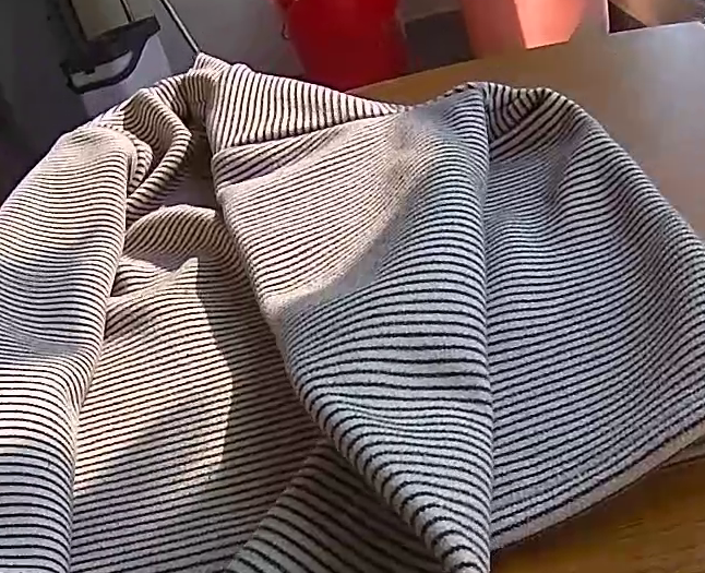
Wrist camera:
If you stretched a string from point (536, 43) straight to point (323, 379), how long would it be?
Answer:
169.4 centimeters.
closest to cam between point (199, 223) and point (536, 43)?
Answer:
Point (199, 223).
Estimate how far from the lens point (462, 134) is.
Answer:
34.1 centimeters.
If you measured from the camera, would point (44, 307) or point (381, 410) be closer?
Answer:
Point (381, 410).
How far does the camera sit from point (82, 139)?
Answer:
45.1 centimeters.
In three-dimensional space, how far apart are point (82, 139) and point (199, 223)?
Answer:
11.8 centimeters.
